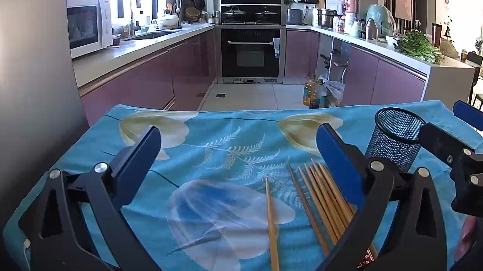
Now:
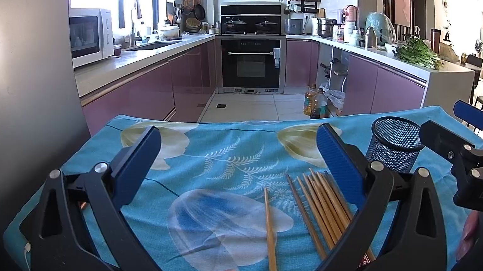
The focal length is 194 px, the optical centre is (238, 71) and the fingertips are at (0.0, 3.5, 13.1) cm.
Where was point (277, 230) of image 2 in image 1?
[279, 222]
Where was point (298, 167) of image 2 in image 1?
[299, 157]
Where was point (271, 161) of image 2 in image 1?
[272, 151]
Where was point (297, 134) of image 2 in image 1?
[299, 124]
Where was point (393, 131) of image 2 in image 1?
[395, 123]
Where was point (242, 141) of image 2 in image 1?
[243, 130]
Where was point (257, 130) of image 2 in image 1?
[258, 119]
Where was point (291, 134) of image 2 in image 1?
[292, 123]
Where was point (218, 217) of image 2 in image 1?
[219, 209]
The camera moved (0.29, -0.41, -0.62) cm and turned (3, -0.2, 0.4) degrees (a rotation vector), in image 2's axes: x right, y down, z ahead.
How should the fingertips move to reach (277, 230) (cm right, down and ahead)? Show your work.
Same point in image 1: (279, 222)
Lens distortion: too large to triangulate
Estimated depth ≈ 16.2 cm
Right of the camera ≈ 4.5 cm
Down from the camera ≈ 18.2 cm
Offset = (right, down, depth) − fingertips = (4.5, 18.2, 16.2) − (0.0, 3.5, 13.1) = (4.5, 14.7, 3.1) cm
Between the fingers? no
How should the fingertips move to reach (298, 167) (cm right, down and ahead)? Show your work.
Same point in image 1: (299, 157)
Lens distortion: too large to triangulate
Estimated depth ≈ 27.0 cm
Right of the camera ≈ 9.6 cm
Down from the camera ≈ 15.2 cm
Offset = (right, down, depth) − fingertips = (9.6, 15.2, 27.0) − (0.0, 3.5, 13.1) = (9.6, 11.7, 13.9) cm
Between the fingers? no
